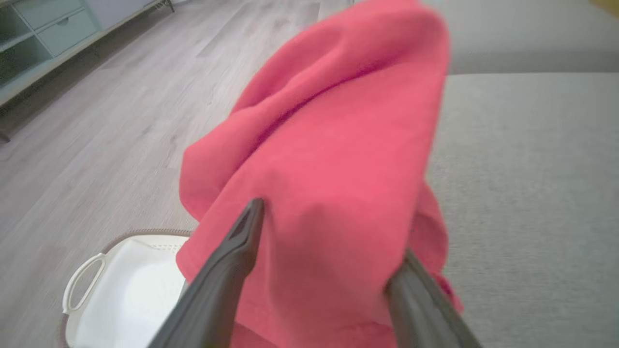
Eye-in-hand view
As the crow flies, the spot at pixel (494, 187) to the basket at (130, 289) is 62.9 cm.
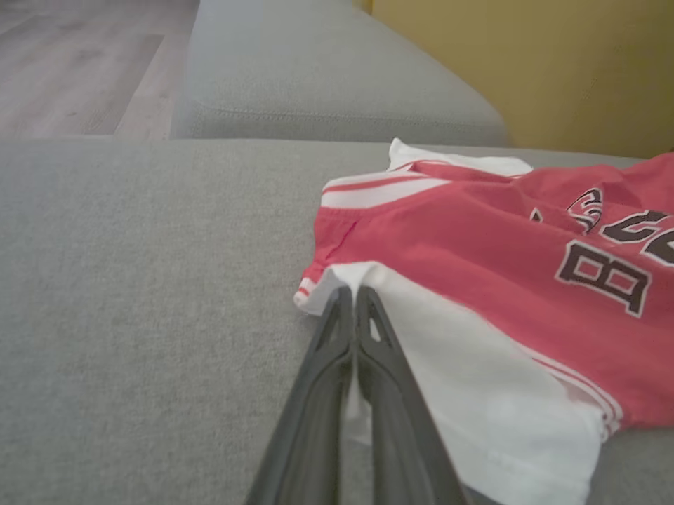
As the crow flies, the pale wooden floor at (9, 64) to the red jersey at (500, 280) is 197.7 cm.
